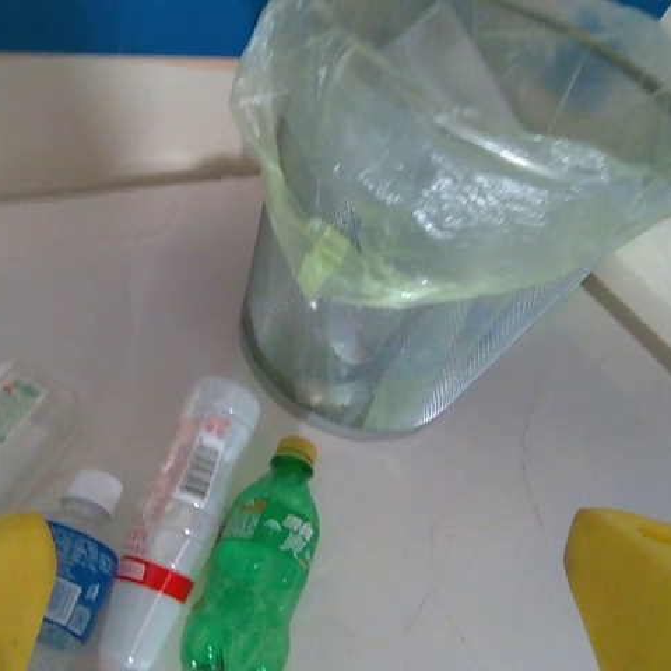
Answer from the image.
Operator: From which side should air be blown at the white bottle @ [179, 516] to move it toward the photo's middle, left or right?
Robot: Left.
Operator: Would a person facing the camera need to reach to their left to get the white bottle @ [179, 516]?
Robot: No.
